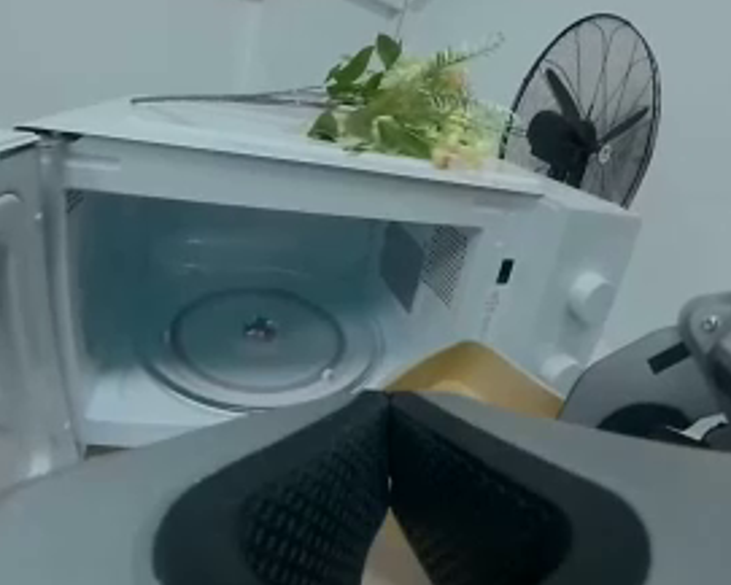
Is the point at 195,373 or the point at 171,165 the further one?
the point at 195,373

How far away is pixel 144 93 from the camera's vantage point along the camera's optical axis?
3.797ft

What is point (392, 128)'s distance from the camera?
29.7 cm

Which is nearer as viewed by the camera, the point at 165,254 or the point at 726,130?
the point at 165,254

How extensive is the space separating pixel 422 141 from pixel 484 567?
0.286m

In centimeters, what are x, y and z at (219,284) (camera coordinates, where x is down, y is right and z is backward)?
(-0.6, -17.7, -48.8)

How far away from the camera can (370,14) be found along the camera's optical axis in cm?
156.0

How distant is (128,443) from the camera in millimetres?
295

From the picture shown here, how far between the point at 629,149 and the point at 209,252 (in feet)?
4.573

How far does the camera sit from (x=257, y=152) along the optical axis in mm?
216

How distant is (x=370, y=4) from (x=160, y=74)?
3.271 feet

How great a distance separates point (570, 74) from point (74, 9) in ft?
4.809

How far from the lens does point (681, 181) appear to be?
119.3 centimetres

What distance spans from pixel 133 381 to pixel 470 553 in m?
0.321

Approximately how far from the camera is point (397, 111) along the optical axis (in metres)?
0.297

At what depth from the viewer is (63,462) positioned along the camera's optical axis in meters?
0.246

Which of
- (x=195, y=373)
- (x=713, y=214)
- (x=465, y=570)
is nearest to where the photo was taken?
(x=465, y=570)

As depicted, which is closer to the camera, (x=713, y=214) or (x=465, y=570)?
(x=465, y=570)

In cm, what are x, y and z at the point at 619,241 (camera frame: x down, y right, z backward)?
(-3.4, 20.6, -29.8)

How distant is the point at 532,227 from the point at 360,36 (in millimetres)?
1697

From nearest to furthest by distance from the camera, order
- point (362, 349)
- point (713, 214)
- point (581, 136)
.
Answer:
1. point (362, 349)
2. point (581, 136)
3. point (713, 214)

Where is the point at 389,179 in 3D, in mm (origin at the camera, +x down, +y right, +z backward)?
(-71, 15, -247)

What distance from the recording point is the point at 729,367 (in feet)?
0.311
